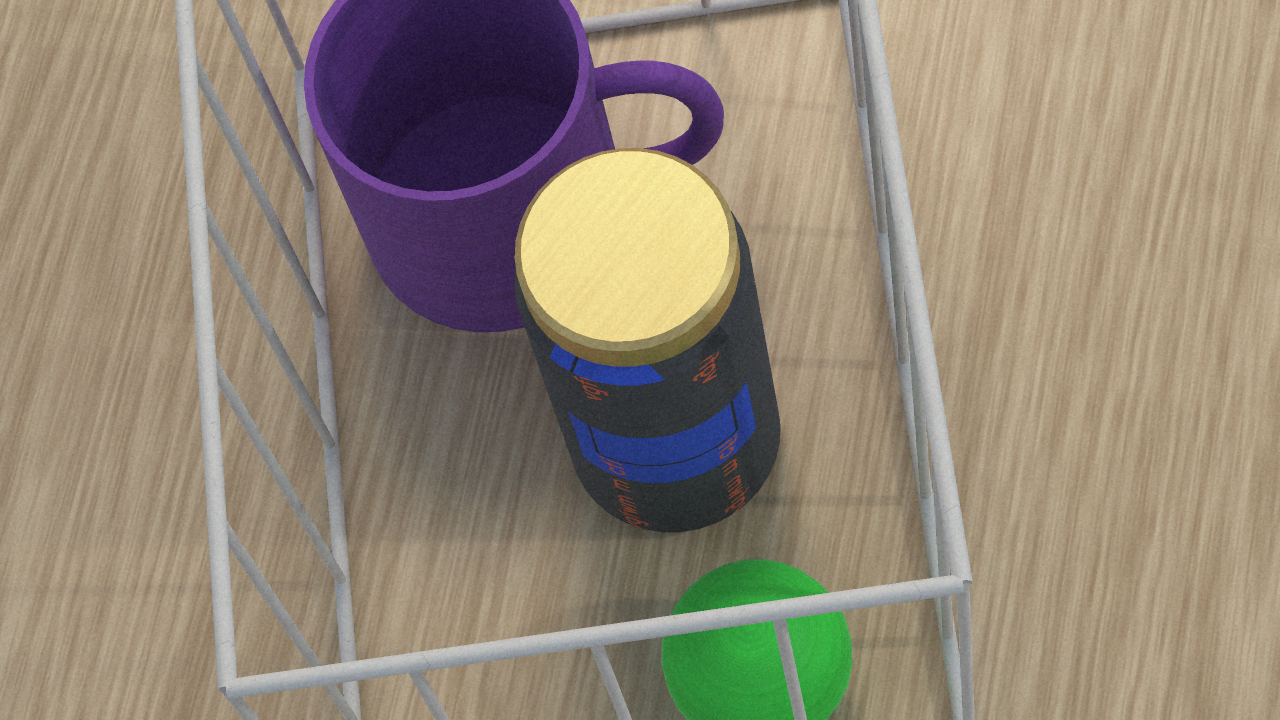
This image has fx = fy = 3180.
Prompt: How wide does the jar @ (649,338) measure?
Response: 6.5 cm

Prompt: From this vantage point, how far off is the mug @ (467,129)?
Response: 105.1 cm

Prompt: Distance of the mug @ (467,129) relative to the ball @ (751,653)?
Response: 22.8 cm

